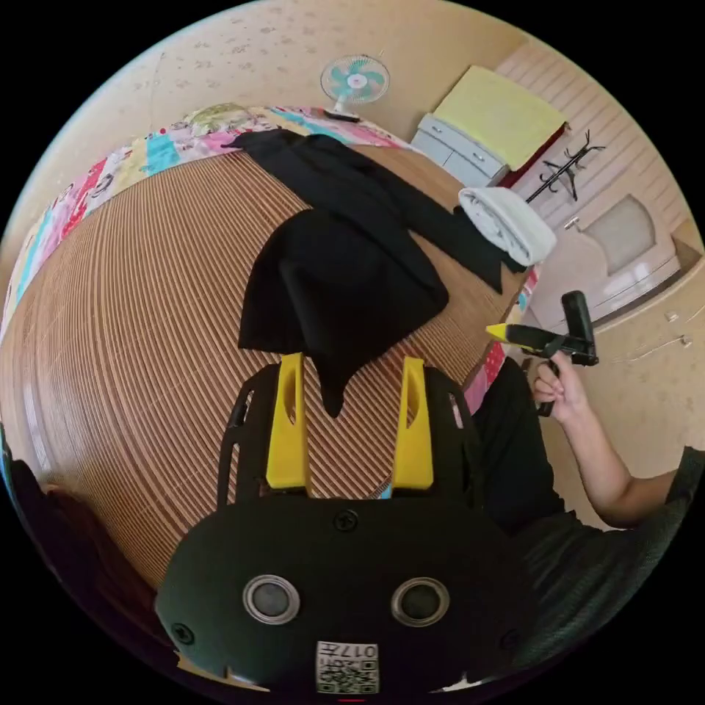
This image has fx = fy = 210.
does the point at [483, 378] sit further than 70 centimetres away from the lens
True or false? false
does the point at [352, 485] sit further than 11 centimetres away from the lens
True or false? true
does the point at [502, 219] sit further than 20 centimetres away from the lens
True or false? true
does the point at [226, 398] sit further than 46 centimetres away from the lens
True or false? false
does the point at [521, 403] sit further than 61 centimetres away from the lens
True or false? false
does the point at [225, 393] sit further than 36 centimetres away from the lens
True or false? false
